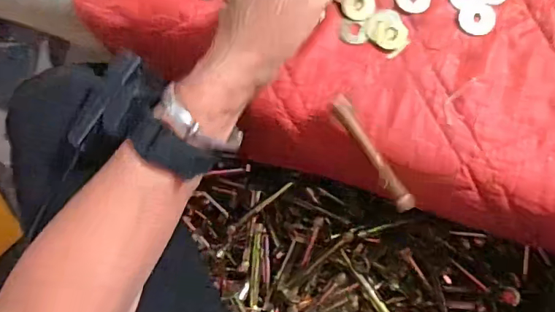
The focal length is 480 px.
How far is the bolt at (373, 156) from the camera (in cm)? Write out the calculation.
Edges: (335, 98), (410, 209)
Physical size ≈ 10.4 cm
Size in pixels = sqrt((410 - 335)^2 + (209 - 98)^2) = 134 px
Distance = focal length * physical size / size in pixels = 480 * 10.4 / 134 = 37.3 cm
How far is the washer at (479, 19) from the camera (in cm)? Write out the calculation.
Edges: (458, 17), (496, 17)
Physical size ≈ 2.9 cm
Size in pixels = 496 - 458 = 38 px
Distance = focal length * physical size / size in pixels = 480 * 2.9 / 38 = 36.6 cm
